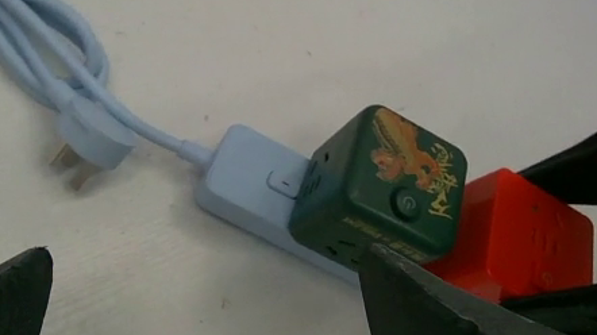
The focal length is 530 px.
If this photo were flipped horizontally, left to right, would the red cube adapter at (522, 245) be on the left or right side of the dark green cube adapter at (384, 183)?
Answer:
left
Rejecting the object shown lower in the frame, which of the red cube adapter at (522, 245) or the dark green cube adapter at (384, 183) would be chosen?
Answer:
the dark green cube adapter
Would the left arm have the shorter reach to the red cube adapter at (522, 245), if arms stood at the photo's left and right edges?
Answer:
no
